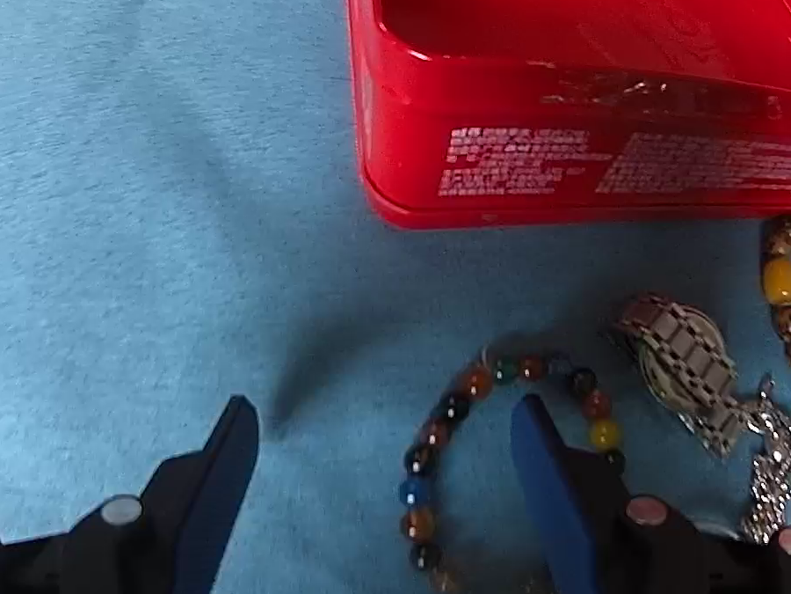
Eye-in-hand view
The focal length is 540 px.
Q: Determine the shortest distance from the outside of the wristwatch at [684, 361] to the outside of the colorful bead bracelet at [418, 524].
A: 1.2 cm.
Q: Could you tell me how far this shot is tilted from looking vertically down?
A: 20°.
